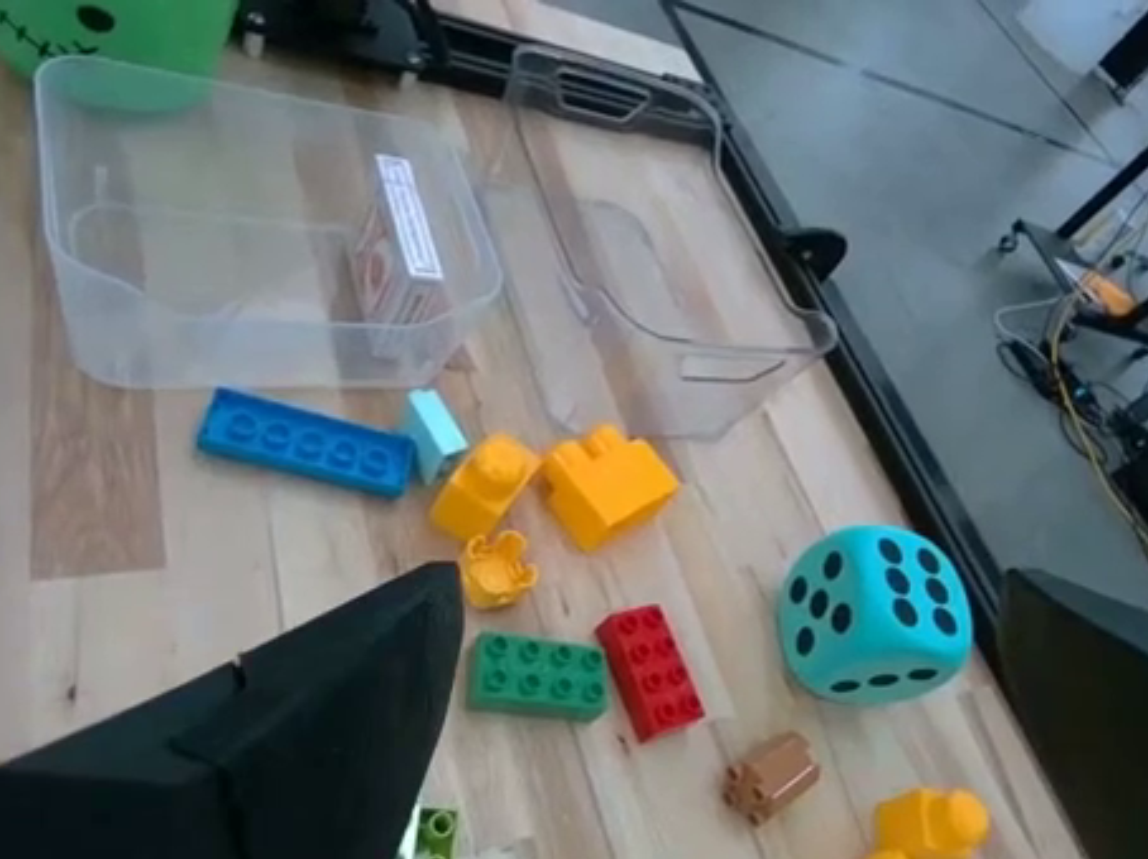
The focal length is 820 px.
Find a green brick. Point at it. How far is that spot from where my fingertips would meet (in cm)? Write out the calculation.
Where the fingertips would meet: pixel (736, 599), depth ≈ 10.9 cm
Green brick: pixel (537, 678), depth ≈ 38.4 cm
Ahead = object depth − fingertip depth = 38.4 − 10.9 = 27.5 cm
Right of the fingertips ≈ -6.6 cm
Down from the fingertips ≈ 8.4 cm
Distance = √(ahead² + right² + down²) = √(27.5² + (-6.6)² + 8.4²) = 29.5 cm
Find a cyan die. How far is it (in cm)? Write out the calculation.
Location: (873, 615)
Opposite edges: (782, 637), (963, 591)
Span in the image = √((963 − 782)² + (637 − 591)²) = 187 px
Physical span ≈ 10.8 cm
Distance = focal length × physical span / span in the image = 820 × 10.8 / 187 = 47.4 cm
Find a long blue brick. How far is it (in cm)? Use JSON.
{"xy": [261, 430], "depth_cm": 39.8}
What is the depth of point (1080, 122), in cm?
525.5
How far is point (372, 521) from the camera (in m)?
0.41
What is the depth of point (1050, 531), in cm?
258.6
